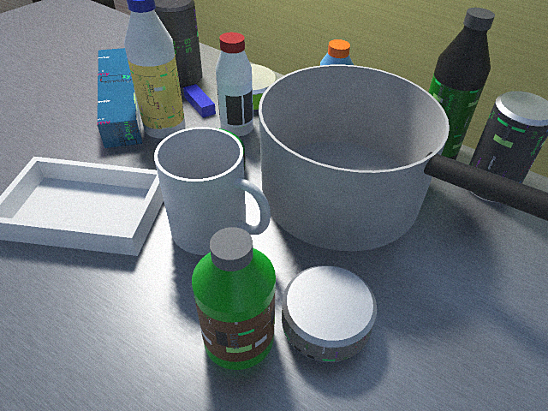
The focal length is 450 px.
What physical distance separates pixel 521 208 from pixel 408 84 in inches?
8.48

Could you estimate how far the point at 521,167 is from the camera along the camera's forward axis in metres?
0.492

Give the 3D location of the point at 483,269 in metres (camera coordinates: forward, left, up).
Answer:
(0.465, -0.224, -0.068)

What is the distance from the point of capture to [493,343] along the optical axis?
15.92 inches

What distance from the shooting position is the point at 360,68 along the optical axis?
53.7 centimetres

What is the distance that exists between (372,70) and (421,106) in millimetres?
75

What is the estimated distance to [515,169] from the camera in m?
0.493

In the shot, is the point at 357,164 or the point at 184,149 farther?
the point at 357,164

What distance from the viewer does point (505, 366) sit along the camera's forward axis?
15.31 inches

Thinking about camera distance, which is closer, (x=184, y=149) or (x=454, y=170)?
(x=454, y=170)

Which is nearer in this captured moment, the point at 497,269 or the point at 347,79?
the point at 497,269

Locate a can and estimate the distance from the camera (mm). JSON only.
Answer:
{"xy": [182, 37], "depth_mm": 653}

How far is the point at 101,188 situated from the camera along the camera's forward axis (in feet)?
1.777

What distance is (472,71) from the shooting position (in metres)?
0.489

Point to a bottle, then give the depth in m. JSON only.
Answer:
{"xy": [153, 70], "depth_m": 0.548}

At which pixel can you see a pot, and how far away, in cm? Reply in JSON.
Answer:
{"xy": [378, 138], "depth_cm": 58.8}

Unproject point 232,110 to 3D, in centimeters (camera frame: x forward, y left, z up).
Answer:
(59.4, 5.4, 12.4)

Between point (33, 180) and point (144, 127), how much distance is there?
15.2 cm

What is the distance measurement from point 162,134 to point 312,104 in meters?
0.206

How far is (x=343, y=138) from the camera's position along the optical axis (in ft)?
1.996
